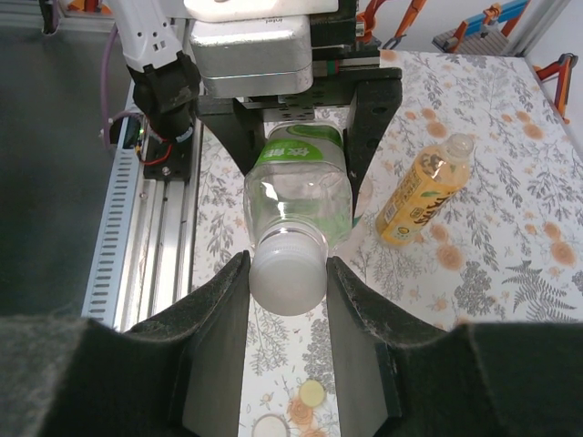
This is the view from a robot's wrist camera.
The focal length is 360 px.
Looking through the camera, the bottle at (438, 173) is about 39.1cm away.
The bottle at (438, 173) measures 5.6cm across.
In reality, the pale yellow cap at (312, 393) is 2.9cm wide.
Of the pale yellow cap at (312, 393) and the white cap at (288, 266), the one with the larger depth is the pale yellow cap.
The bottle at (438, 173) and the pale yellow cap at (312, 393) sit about 29.7cm from each other.
